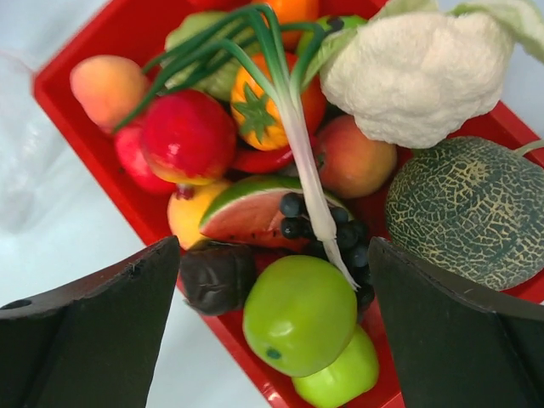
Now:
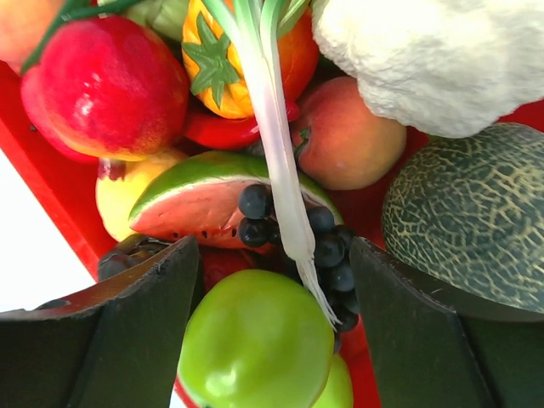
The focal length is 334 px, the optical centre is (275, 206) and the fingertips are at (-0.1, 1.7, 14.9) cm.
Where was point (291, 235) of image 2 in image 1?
[319, 223]
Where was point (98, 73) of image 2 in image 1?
[183, 126]
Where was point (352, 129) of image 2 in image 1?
[354, 150]
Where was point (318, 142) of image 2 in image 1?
[331, 161]
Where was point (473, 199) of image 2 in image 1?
[441, 187]
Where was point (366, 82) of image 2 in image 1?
[359, 117]
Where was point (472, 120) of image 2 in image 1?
[430, 134]
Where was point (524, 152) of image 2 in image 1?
[473, 153]
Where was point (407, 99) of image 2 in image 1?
[387, 125]
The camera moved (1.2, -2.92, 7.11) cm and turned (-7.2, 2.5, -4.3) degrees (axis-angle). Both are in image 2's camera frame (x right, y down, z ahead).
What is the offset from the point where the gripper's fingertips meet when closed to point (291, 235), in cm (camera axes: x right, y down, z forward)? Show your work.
In image 1: (319, 223)
Lens distortion: small
Without the rotation = (319, 223) rotated by (7.2, -2.5, 4.3) degrees = (304, 184)
Shift in y = 184 − 235 = -51 px
Pixels from centre = 184 − 206 = -22 px
Depth = (focal length × move down − pixels from centre × move ahead) / shift = (334 × (-2.92) − (-22) × 7.11) / (-51) = (-975.28 − (-156.42)) / (-51) = -818.86 / (-51) = 16.1 cm
Right of the camera = (x − centre x) × depth / focal length = (291 − 275) × 16.1 / 334 = 0.8 cm
Down from the camera = (y − centre y) × depth / focal length = (235 − 206) × 16.1 / 334 = 1.4 cm
Offset = (right, down, depth) − fingertips = (0.8, 1.4, 16.1) − (-0.1, 1.7, 14.9) = (0.9, -0.3, 1.2) cm
Would the fingertips close on that exact spot? maybe
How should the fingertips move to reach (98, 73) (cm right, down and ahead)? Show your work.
In image 1: (183, 126)
Lens distortion: small
Without the rotation = (183, 126) rotated by (7.2, -2.5, 4.3) degrees = (171, 71)
Shift in x = 171 − 98 = 73 px
Pixels from centre = 171 − 275 = -104 px
Depth = (focal length × move right − pixels from centre × move ahead) / shift = (334 × 1.2 − (-104) × 7.11) / 73 = (400.8 − (-739.44)) / 73 = 1140.24 / 73 = 15.6 cm
Right of the camera ≈ -8.4 cm
Down from the camera ≈ -6.3 cm
Offset = (right, down, depth) − fingertips = (-8.4, -6.3, 15.6) − (-0.1, 1.7, 14.9) = (-8.3, -8.0, 0.7) cm
Would the fingertips close on that exact spot? no
